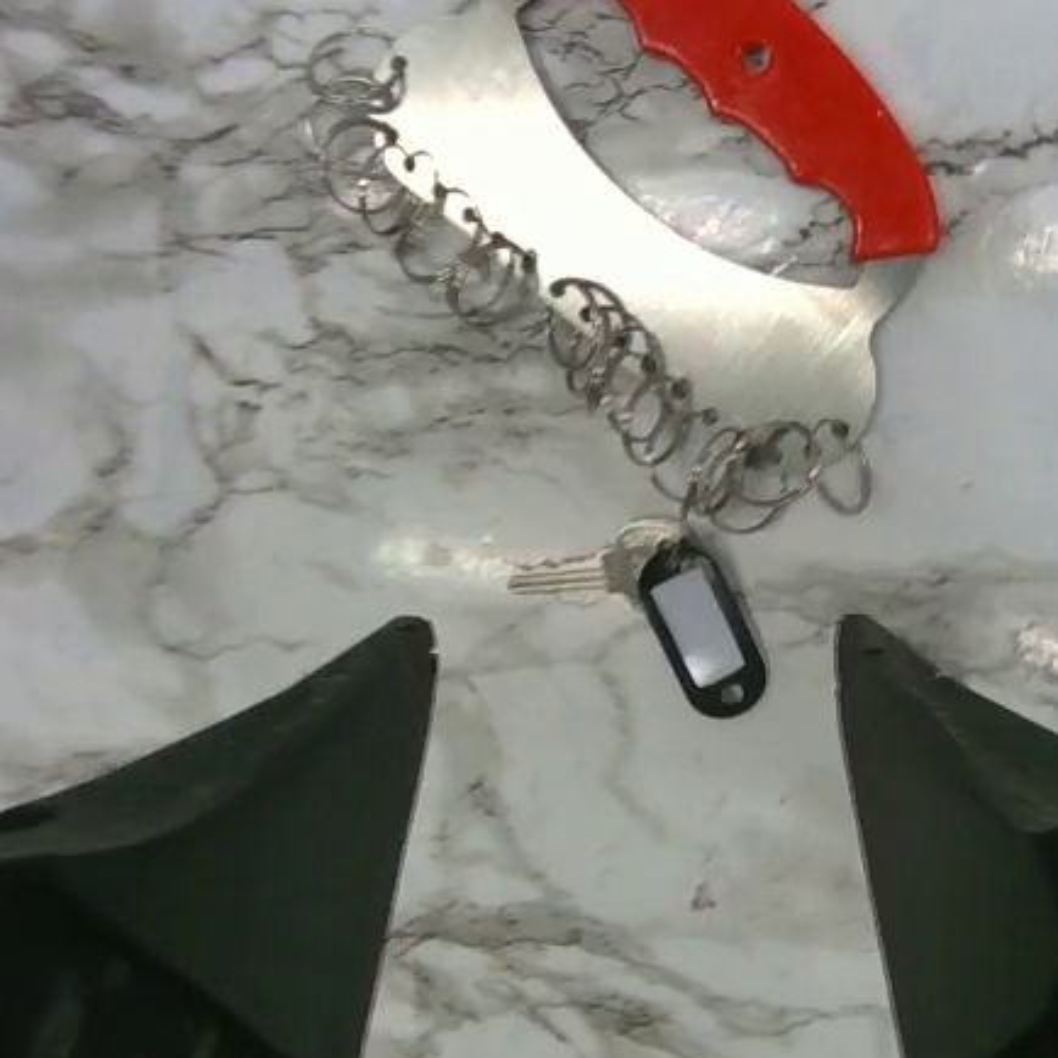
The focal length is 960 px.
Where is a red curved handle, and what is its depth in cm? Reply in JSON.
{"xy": [769, 69], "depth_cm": 21.5}
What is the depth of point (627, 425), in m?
0.246
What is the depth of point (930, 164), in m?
0.216
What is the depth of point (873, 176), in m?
0.215
